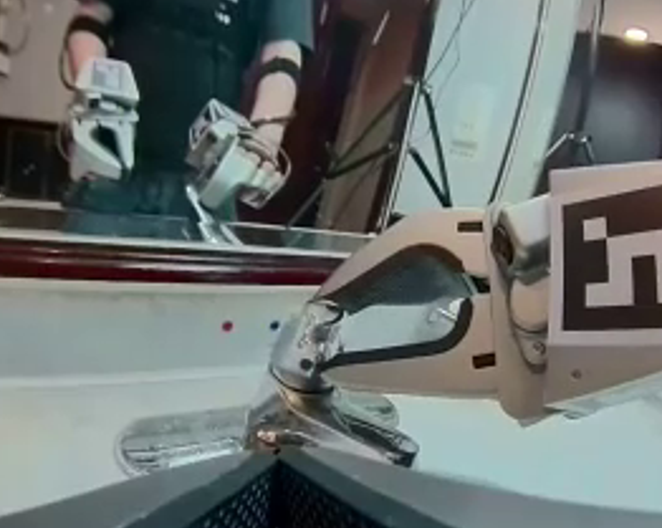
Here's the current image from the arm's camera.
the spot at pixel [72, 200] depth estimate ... 70.2 cm
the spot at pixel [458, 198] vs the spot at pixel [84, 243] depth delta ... 73.1 cm
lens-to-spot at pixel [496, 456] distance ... 36.3 cm
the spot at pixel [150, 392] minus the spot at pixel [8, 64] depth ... -101.1 cm
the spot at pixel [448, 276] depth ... 21.8 cm
